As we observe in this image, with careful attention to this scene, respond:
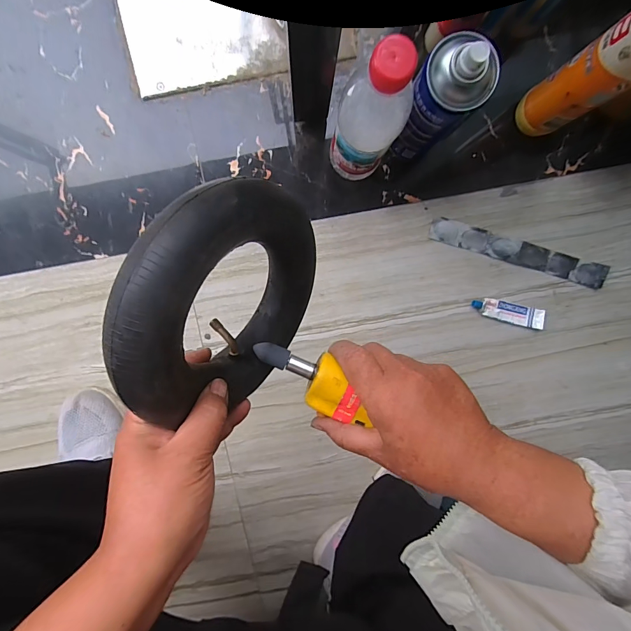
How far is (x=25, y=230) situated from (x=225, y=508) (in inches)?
18.87

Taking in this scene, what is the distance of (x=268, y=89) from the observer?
46.6 centimetres

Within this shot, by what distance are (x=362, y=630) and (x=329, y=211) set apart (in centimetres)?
45.7

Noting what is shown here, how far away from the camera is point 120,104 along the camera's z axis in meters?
0.466

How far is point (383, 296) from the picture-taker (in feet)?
1.661

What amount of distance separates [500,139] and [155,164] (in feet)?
1.496

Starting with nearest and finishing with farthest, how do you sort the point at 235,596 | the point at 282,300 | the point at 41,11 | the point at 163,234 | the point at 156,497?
the point at 163,234
the point at 156,497
the point at 282,300
the point at 41,11
the point at 235,596

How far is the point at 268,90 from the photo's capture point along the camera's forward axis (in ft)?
1.531

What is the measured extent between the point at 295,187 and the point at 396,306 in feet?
0.699

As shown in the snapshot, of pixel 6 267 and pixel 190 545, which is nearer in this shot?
pixel 190 545

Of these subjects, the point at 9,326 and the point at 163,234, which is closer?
the point at 163,234

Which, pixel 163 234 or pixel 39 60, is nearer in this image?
pixel 163 234

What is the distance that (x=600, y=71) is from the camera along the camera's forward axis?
0.341 m

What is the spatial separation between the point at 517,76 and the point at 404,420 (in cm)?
50.1

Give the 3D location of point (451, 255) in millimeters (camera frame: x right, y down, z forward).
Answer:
(185, -81, 495)

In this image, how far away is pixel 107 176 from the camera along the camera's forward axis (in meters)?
0.476

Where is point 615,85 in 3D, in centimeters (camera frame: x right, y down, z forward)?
(27.8, -21.4, 33.7)

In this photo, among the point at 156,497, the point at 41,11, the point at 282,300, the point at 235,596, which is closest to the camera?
the point at 156,497

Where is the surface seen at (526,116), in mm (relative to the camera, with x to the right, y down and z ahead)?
(260, -245, 449)

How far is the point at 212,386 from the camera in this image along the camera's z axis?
25.6 centimetres

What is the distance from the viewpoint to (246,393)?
298mm

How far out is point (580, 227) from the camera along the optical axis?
1.629ft

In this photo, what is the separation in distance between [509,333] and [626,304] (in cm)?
16.9
